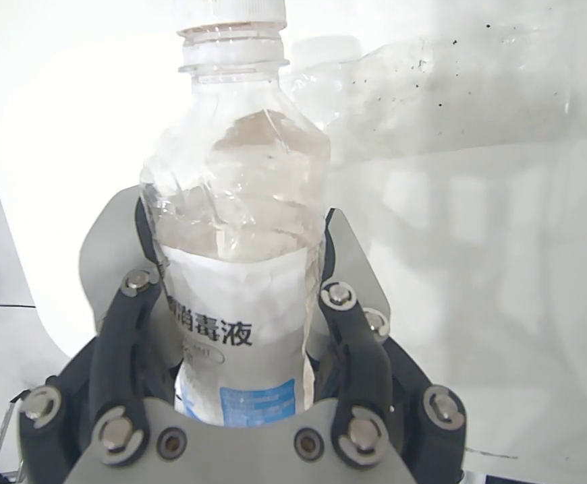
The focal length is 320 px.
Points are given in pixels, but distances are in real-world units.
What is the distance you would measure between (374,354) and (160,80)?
0.167 metres

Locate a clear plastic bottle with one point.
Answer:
(236, 160)

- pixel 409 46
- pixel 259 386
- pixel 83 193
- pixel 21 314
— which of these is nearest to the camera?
pixel 259 386

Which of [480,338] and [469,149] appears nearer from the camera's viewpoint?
[469,149]

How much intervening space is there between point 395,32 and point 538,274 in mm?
122

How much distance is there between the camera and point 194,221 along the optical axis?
7.6 cm

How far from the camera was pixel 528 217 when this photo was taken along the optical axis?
0.147 m

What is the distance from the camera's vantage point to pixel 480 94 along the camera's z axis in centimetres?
13.3

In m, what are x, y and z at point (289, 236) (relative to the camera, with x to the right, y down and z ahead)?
(-0.001, -0.001, 0.083)

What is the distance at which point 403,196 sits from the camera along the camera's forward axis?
15.5 centimetres

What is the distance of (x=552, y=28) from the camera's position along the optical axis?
11.9cm

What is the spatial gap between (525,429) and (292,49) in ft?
0.750

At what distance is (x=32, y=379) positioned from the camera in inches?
58.51

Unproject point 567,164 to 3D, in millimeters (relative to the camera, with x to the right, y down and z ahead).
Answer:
(108, -30, 136)

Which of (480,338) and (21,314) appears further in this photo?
(21,314)

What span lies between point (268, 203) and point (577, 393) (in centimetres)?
19.2

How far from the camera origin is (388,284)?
6.81 inches

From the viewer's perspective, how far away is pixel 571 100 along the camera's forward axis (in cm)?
12.7
